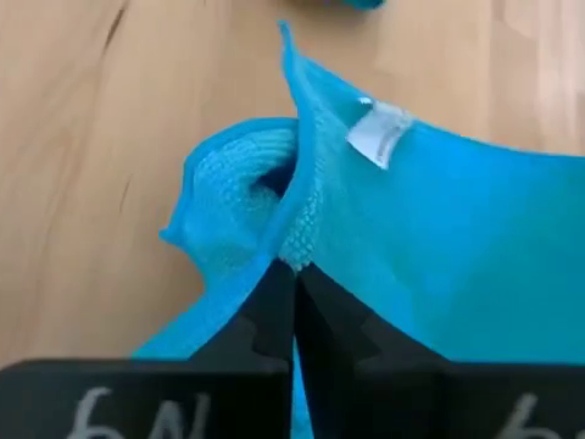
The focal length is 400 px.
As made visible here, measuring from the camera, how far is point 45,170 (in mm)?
155

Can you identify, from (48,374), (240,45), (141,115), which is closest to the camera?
(48,374)

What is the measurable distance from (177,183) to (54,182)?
5.1cm

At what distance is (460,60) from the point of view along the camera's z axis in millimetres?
279

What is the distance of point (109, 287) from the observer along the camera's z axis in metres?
0.158

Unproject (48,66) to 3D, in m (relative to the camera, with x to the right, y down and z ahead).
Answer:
(-0.106, -0.067, 0.163)

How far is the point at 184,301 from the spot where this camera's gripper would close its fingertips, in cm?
8.0

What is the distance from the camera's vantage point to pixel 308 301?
0.083 metres

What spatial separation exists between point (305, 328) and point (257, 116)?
0.464 feet

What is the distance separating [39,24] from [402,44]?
0.206 meters

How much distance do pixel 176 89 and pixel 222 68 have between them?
0.092ft

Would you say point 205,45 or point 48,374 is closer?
point 48,374

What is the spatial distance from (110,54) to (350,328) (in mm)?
171

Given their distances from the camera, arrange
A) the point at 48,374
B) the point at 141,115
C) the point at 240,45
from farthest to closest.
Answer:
the point at 240,45
the point at 141,115
the point at 48,374

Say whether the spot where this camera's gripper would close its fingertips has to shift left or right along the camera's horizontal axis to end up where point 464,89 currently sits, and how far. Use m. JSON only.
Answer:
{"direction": "right", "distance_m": 0.114}

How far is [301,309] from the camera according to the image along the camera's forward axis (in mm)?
88

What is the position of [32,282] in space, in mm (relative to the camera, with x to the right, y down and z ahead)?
(-102, 25, 146)

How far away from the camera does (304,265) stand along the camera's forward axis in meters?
0.107

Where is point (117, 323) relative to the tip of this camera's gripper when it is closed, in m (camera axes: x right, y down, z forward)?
(-0.073, 0.024, 0.047)

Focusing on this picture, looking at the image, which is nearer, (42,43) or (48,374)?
(48,374)

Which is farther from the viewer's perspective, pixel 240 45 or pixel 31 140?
pixel 240 45

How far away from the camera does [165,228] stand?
16.9 centimetres

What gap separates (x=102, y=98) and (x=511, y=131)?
264mm

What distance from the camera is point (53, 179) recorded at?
156mm

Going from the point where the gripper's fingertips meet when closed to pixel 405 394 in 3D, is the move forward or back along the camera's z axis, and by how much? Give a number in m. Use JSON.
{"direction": "back", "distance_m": 0.067}

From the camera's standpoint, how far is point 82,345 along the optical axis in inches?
5.91

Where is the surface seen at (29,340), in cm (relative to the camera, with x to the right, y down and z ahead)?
(-10.0, 4.6, 14.2)
